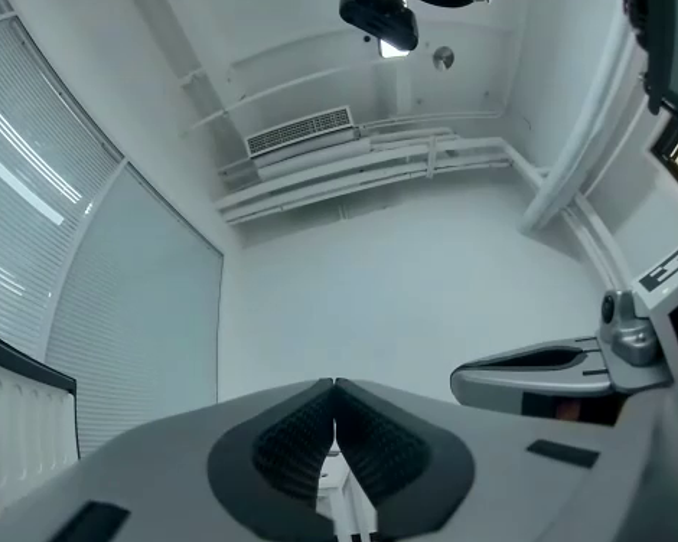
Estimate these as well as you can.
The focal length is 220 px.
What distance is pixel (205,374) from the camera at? The camera is 120.8 cm from pixel (205,374).
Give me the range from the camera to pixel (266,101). That's 161.4 cm.
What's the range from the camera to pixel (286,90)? Looks like 157.3 cm.
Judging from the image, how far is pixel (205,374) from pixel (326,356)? Just about 84.2 cm.
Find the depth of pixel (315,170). It's 169.7 cm away.
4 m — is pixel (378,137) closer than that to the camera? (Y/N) Y.
